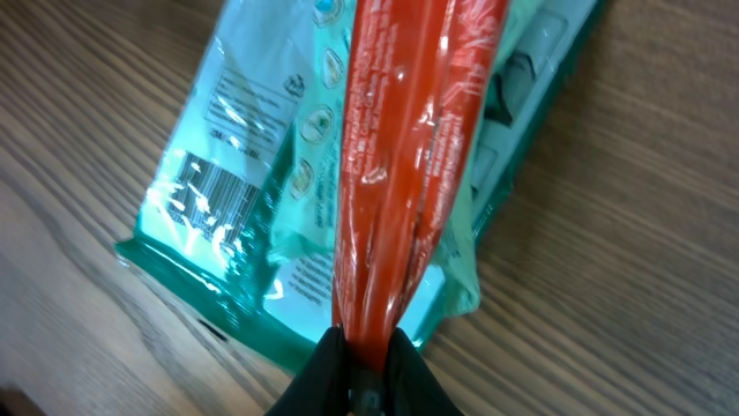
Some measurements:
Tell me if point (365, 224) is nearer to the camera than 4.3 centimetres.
No.

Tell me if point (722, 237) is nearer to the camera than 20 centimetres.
Yes.

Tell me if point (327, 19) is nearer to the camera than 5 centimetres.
No.

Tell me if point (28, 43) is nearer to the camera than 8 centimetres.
No.

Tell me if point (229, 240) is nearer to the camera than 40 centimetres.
Yes.

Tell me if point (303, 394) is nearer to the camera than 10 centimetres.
Yes.

